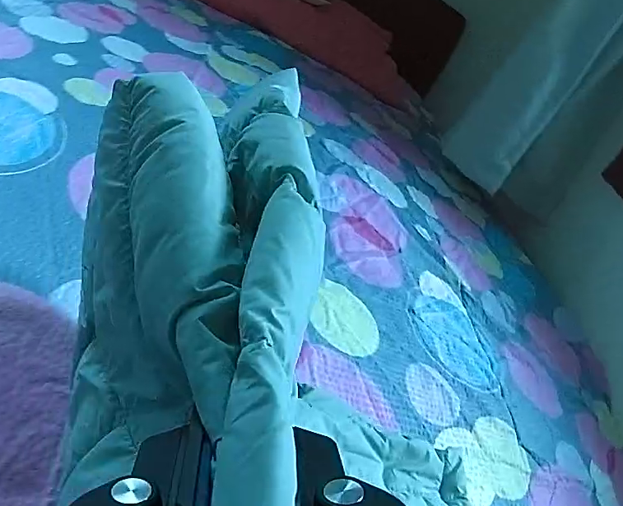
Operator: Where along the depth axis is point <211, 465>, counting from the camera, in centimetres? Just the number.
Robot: 8.4
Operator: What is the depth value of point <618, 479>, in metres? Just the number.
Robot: 0.620
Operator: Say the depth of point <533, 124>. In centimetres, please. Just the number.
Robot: 94.4
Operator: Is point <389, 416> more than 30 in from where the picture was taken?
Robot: No
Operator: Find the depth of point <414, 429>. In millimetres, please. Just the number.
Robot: 456
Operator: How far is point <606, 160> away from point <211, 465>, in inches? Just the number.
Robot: 47.5
